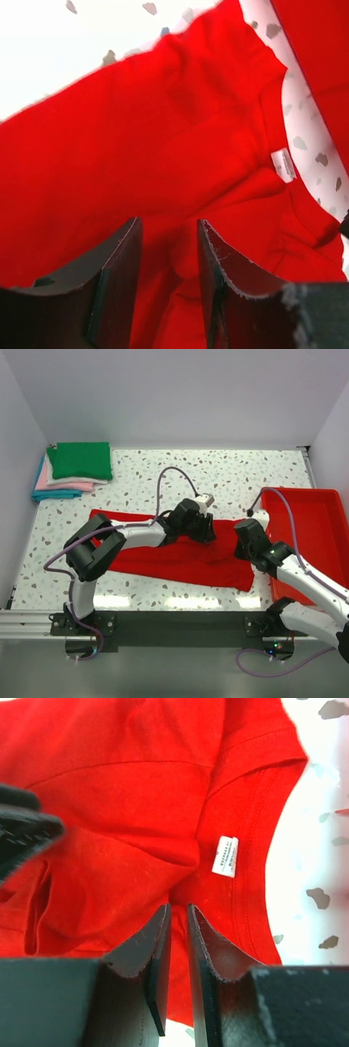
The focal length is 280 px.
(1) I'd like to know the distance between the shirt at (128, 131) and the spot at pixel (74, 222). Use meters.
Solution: 0.061
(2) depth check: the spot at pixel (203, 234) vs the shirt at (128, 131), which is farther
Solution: shirt at (128, 131)
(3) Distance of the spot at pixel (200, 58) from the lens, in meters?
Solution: 0.172
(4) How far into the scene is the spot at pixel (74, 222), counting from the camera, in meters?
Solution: 0.161
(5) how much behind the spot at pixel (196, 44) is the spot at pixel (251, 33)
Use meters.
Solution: 0.040
